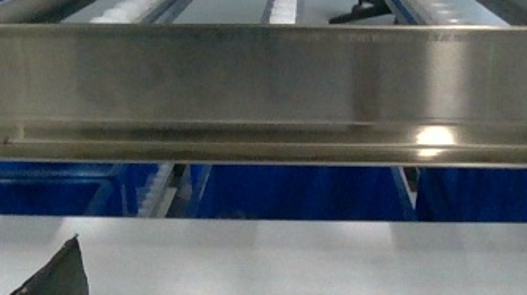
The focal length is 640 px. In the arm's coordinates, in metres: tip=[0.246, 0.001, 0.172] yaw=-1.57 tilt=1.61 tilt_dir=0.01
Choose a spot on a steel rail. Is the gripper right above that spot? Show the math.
Steel rail: at (273, 84)
Going straight down, the gripper lands: below the picture
Gap right in the picture ~ -0.017 m
Gap up in the picture ~ 0.301 m
Picture right, in the arm's axes = (cos(yaw), sin(yaw)) = (cos(-1.57), sin(-1.57)) = (0.001, -1.000)
Picture up, in the arm's axes = (-sin(yaw), cos(yaw)) = (1.000, 0.001)
Move = gap right * picture right + gap up * picture up = -0.017 * (0.001, -1.000) + 0.301 * (1.000, 0.001) = (0.301, 0.017) m
New position = tip + move = (0.246, 0.001) + (0.301, 0.017) = (0.547, 0.018) m
Distance to move = sqrt(0.301**2 + 0.017**2) = 0.301 m
Lined up (within 0.02 m)? 0.301 >= 0.02, so no
